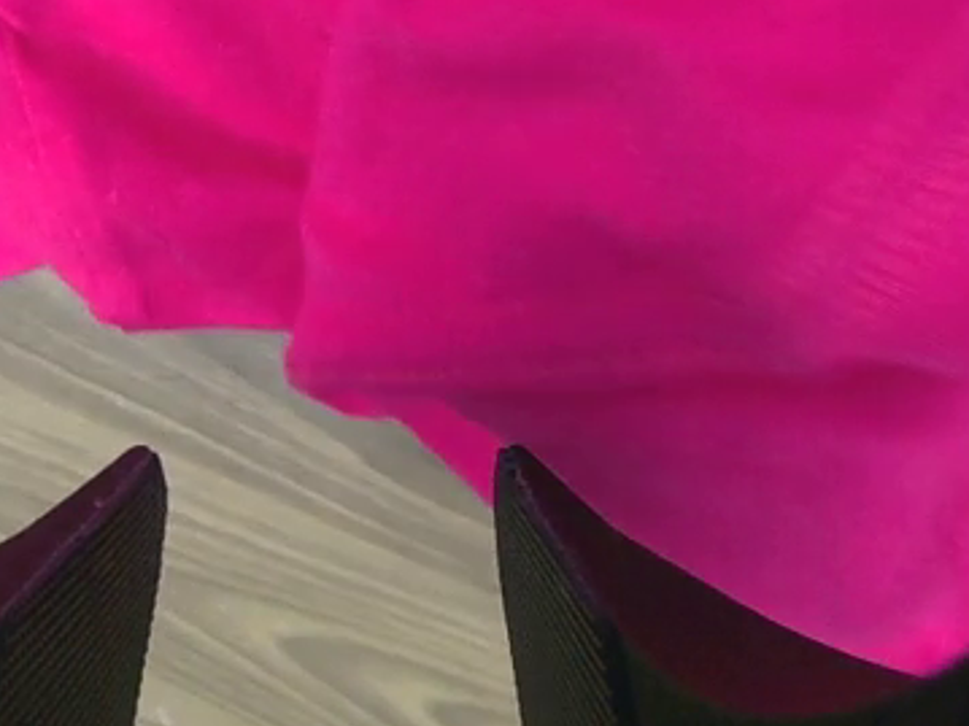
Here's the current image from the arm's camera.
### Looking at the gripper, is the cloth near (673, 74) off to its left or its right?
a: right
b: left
a

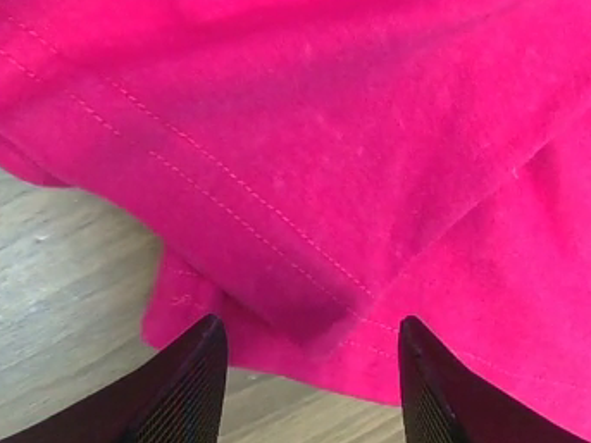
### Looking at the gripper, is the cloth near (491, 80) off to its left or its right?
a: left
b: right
b

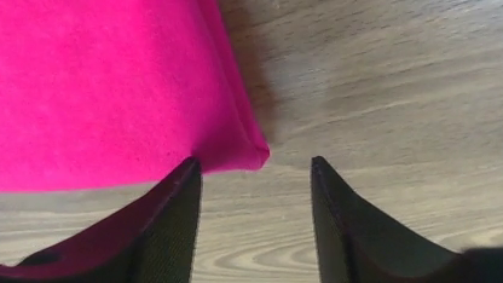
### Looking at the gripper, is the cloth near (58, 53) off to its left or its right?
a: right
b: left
b

